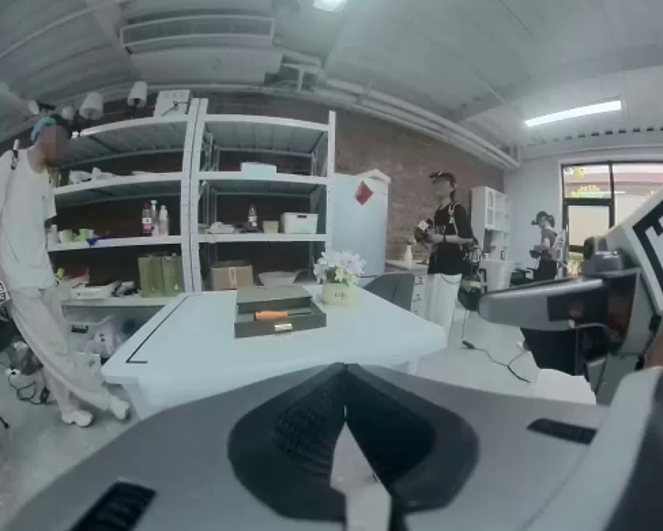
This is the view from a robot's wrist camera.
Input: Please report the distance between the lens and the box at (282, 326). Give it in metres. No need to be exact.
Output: 0.5
